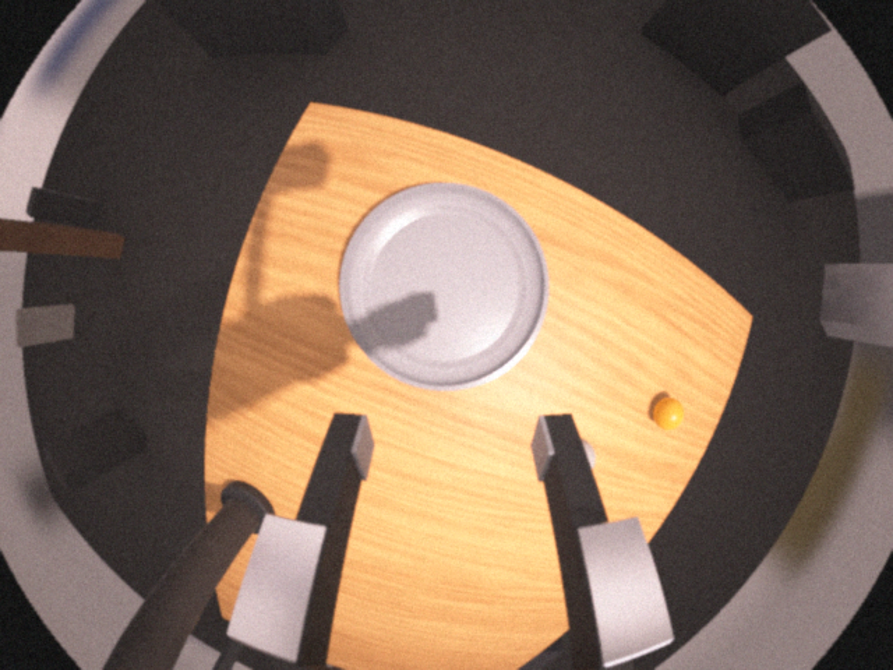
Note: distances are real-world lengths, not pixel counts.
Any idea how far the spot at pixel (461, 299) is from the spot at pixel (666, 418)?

11.5 inches.

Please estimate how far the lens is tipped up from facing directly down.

7 deg.

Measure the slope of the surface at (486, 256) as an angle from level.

0 deg.

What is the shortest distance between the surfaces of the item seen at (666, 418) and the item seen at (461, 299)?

7.9 inches.

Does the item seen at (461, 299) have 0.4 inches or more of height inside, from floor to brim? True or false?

True.

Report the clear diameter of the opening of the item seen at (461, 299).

7.7 inches.

